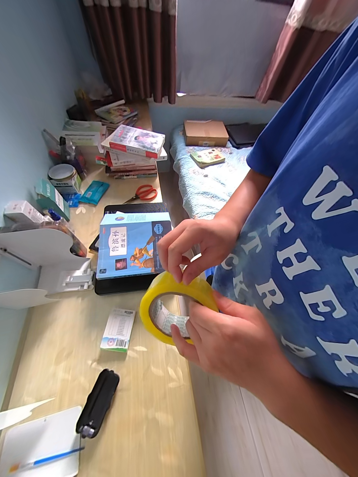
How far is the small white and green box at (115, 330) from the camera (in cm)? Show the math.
Edges: (122, 308), (113, 351)
Real size across the line of sight ≈ 12.2 cm
Size in the image = sqrt((122 - 113)^2 + (351 - 308)^2) = 44 px
Focal length ≈ 160 px
Distance = focal length * real size / size in the image = 160 * 12.2 / 44 = 44.4 cm
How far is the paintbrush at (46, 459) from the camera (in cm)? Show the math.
Edges: (9, 469), (83, 449)
Real size across the line of sight ≈ 16.0 cm
Size in the image = sqrt((83 - 9)^2 + (469 - 449)^2) = 77 px
Distance = focal length * real size / size in the image = 160 * 16.0 / 77 = 33.2 cm
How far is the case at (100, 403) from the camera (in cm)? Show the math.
Edges: (112, 370), (83, 438)
Real size across the line of sight ≈ 17.5 cm
Size in the image = sqrt((112 - 83)^2 + (438 - 370)^2) = 74 px
Distance = focal length * real size / size in the image = 160 * 17.5 / 74 = 37.8 cm
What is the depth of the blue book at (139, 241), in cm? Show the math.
Edges: (99, 228), (172, 228)
Real size across the line of sight ≈ 23.5 cm
Size in the image = 172 - 99 = 73 px
Distance = focal length * real size / size in the image = 160 * 23.5 / 73 = 51.5 cm
